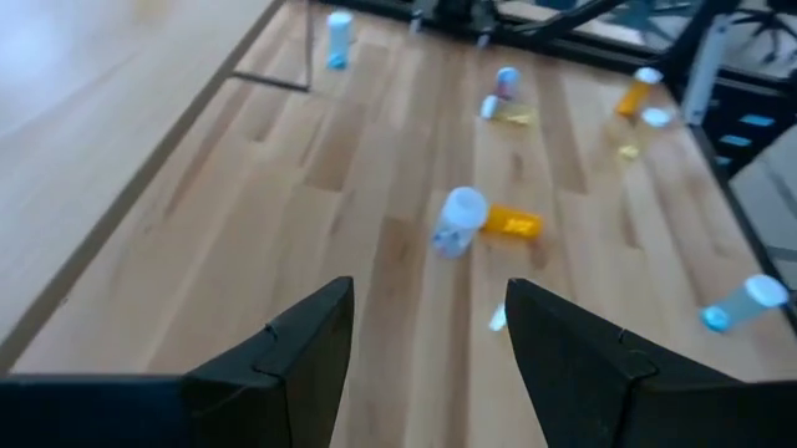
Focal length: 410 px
the yellow bottle seen at x=511, y=222 from gripper fingertips:
29.7cm
